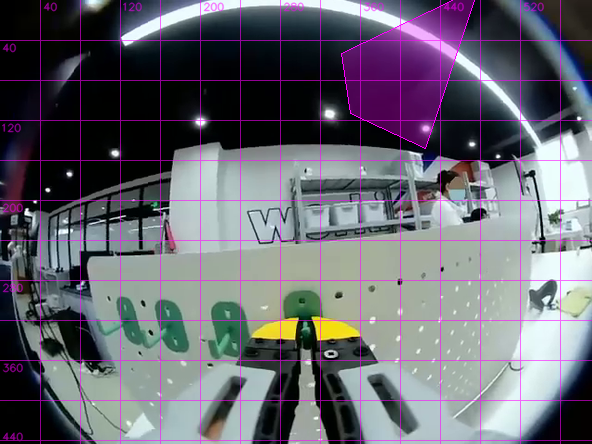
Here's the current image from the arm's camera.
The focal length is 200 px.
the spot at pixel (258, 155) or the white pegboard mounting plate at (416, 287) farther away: The spot at pixel (258, 155)
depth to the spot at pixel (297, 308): 0.12 metres
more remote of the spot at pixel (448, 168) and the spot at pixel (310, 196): The spot at pixel (448, 168)
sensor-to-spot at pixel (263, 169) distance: 2.66 metres
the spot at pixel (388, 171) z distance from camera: 2.92 metres
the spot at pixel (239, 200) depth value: 2.57 metres
